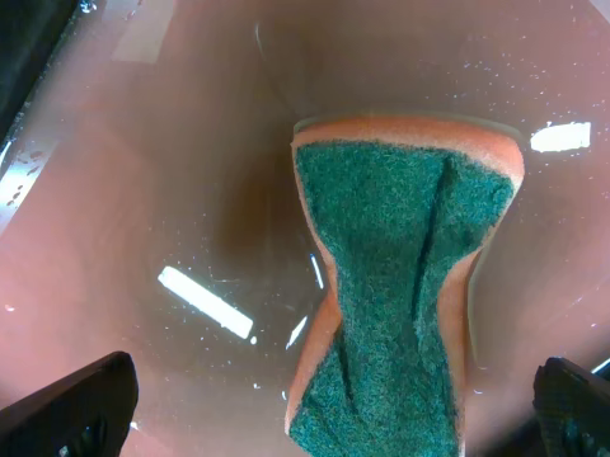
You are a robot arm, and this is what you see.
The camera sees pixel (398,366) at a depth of 4 inches.
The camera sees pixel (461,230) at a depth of 3 inches.
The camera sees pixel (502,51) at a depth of 4 inches.
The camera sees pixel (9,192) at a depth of 5 inches.
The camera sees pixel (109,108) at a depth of 5 inches.
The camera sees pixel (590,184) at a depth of 4 inches.
